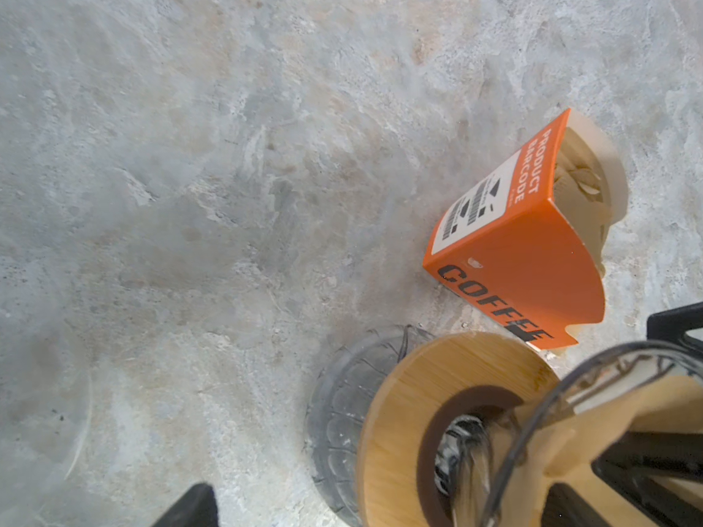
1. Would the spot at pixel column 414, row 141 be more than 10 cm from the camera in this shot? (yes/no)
yes
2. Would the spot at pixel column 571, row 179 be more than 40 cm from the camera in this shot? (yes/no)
no
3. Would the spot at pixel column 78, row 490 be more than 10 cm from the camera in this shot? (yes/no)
yes
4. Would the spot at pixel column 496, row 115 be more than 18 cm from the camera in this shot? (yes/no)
yes
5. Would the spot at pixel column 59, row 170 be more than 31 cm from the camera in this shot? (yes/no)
no
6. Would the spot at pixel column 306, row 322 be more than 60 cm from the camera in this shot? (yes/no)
no
